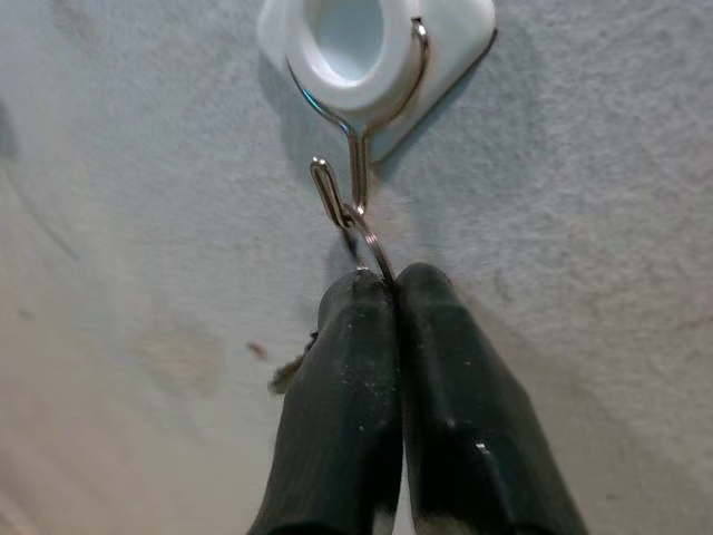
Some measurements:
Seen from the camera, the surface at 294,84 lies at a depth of 10.2 cm.
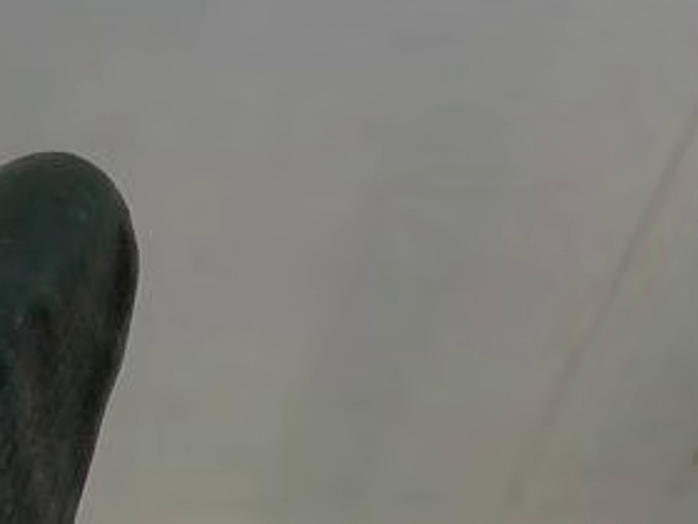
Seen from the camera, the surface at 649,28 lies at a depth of 63.6 cm.
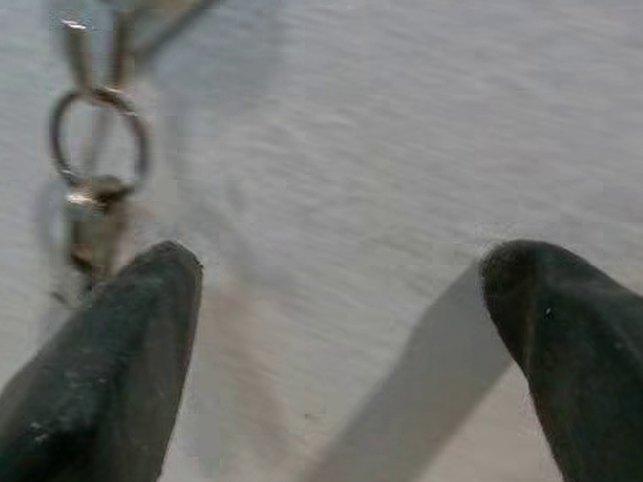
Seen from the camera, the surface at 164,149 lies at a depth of 11.7 cm.
